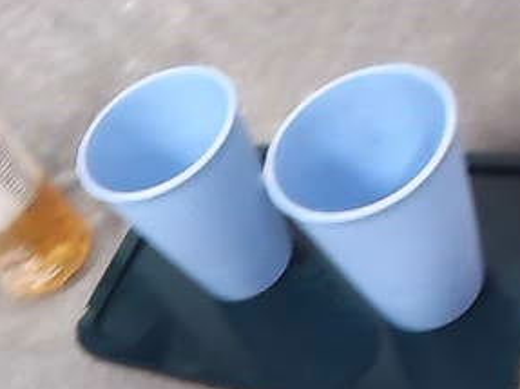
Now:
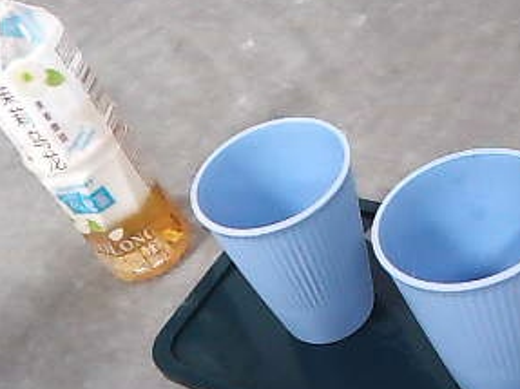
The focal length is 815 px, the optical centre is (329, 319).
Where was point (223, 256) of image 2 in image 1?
[131, 231]
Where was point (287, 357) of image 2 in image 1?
[212, 318]
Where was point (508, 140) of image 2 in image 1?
[402, 61]
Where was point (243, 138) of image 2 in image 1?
[125, 97]
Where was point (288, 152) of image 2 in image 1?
[174, 107]
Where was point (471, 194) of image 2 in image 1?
[362, 119]
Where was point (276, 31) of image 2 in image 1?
out of view
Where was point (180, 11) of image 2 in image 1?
out of view
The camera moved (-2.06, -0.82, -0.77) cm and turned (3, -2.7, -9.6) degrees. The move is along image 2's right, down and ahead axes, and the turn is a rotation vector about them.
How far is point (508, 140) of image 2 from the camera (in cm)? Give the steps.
In image 1: (402, 61)
Lens distortion: small
Corrected for the turn = (402, 61) rotated by (-3, 2.7, 9.6) degrees = (478, 124)
Parallax in x = 478 - 508 = -30 px
Pixels from centre = 478 - 329 = 149 px
Depth = (focal length * move right - pixels from centre * move ahead) / parallax = (815 * (-2.06) - 149 * (-0.77)) / (-30) = (-1678.9 - (-114.73)) / (-30) = -1564.17 / (-30) = 52.1 cm
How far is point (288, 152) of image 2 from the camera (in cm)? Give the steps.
In image 1: (174, 107)
Lens distortion: small
Corrected for the turn = (174, 107) rotated by (-3, 2.7, 9.6) degrees = (248, 134)
Parallax in x = 248 - 288 = -40 px
Pixels from centre = 248 - 329 = -81 px
Depth = (focal length * move right - pixels from centre * move ahead) / parallax = (815 * (-2.06) - (-81) * (-0.77)) / (-40) = (-1678.9 - 62.37) / (-40) = -1741.27 / (-40) = 43.5 cm
